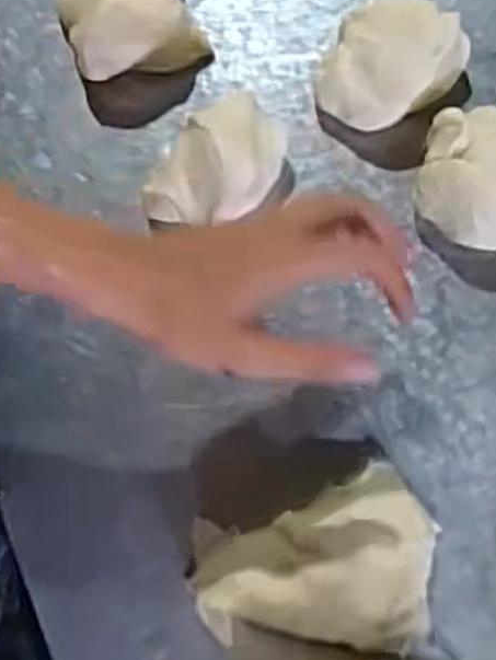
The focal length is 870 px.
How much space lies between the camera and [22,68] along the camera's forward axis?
1.957 feet

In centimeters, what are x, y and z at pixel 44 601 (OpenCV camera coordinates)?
(-12.3, 16.3, 57.3)

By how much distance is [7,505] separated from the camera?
0.578 meters

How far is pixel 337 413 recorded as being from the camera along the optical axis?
55.7cm

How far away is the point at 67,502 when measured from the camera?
0.574 m

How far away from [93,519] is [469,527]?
9.17 inches

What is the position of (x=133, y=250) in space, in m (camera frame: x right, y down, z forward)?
(-0.053, -0.038, 0.408)

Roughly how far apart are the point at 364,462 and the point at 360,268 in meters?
0.173

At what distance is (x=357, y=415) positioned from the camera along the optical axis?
0.556 meters

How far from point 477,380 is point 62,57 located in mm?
355

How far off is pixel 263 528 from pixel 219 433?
63mm

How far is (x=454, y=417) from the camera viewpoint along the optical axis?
55.5cm

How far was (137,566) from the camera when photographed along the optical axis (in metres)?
0.562

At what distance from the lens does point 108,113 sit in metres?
0.610

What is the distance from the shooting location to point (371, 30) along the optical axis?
0.538 meters

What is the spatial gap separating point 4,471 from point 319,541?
0.205 m

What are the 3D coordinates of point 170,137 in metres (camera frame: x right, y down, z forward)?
(-0.052, -0.130, 0.578)
